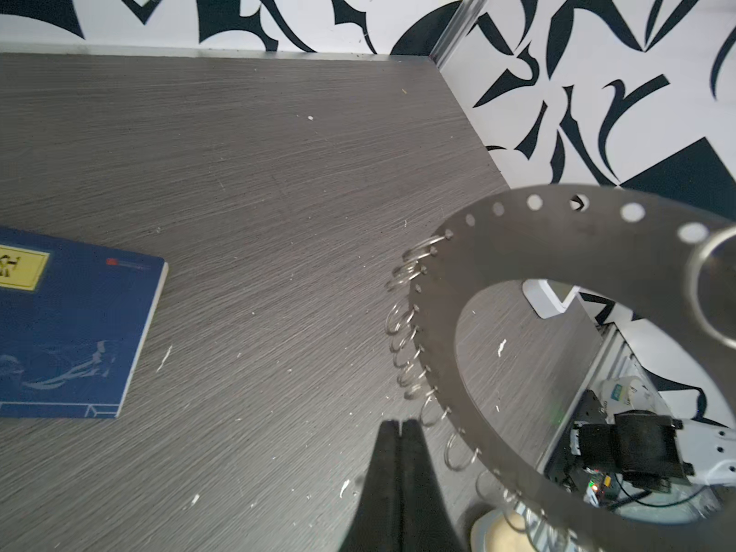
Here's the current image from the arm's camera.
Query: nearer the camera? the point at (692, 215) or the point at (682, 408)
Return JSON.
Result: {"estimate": "point at (692, 215)"}
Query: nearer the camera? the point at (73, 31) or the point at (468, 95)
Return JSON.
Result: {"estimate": "point at (73, 31)"}
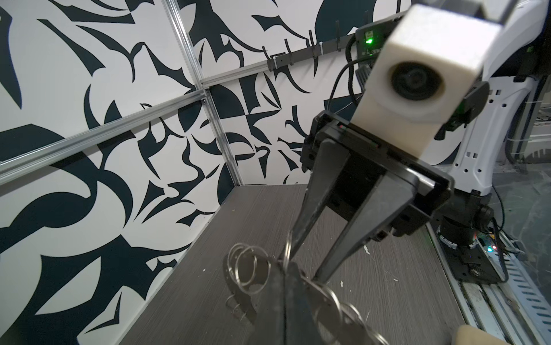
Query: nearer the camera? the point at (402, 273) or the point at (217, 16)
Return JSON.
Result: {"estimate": "point at (402, 273)"}
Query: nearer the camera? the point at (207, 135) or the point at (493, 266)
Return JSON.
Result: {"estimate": "point at (493, 266)"}
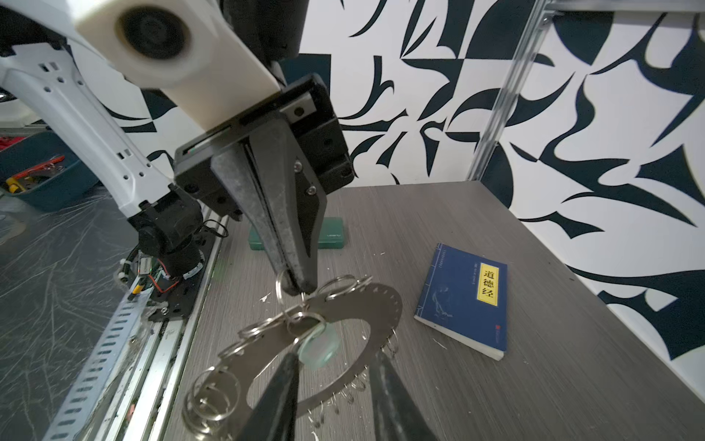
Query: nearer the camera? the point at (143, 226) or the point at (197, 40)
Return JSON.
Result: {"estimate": "point at (197, 40)"}
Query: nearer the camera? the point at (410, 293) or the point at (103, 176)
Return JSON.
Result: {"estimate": "point at (103, 176)"}
